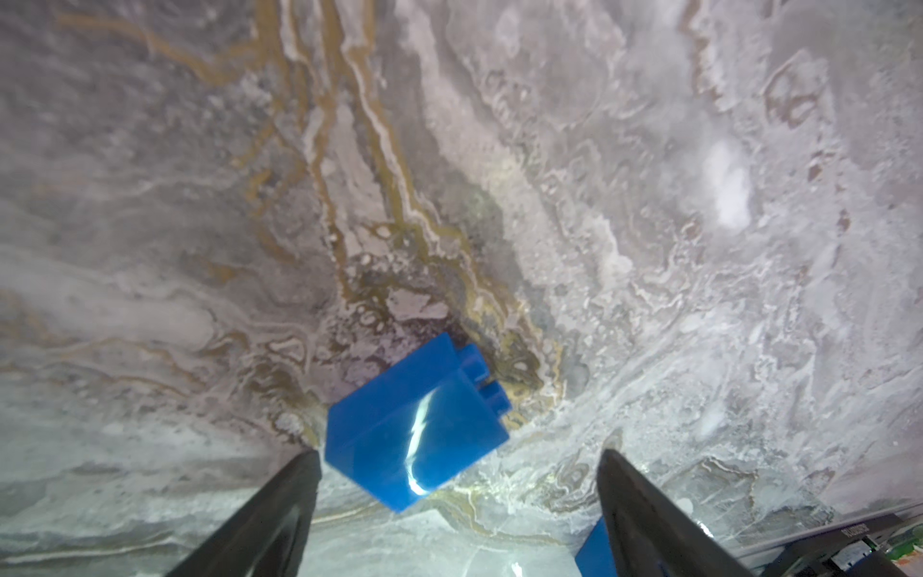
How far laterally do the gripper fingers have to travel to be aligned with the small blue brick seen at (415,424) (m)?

0.011 to the left

